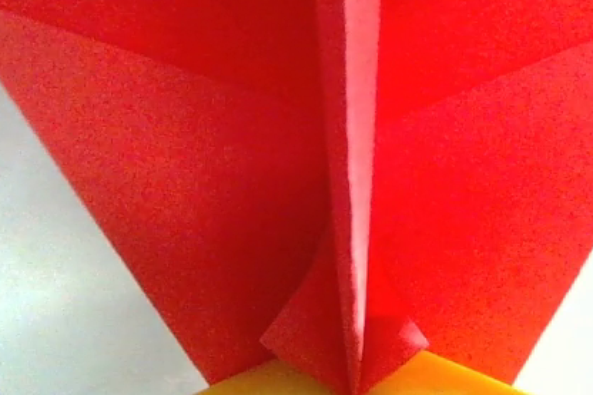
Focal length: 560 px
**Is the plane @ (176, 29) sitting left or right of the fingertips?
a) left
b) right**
a)

